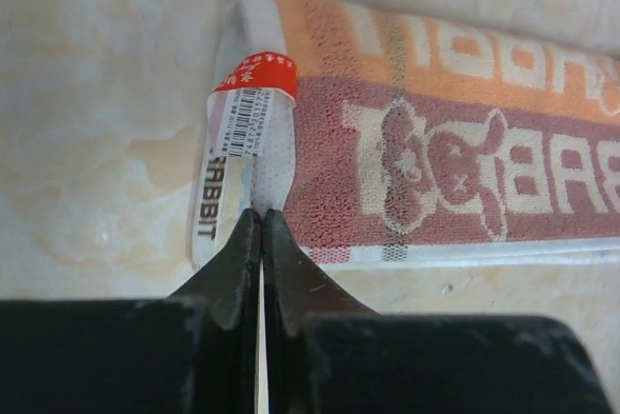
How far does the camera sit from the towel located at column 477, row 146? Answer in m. Its depth is about 0.205 m.
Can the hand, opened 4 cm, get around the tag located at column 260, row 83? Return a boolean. True
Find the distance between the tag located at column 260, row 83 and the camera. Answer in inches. The depth is 5.7 in.
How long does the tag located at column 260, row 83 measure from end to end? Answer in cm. 4.1 cm, roughly.
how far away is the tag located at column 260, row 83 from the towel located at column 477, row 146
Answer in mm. Around 116 mm, point to point.
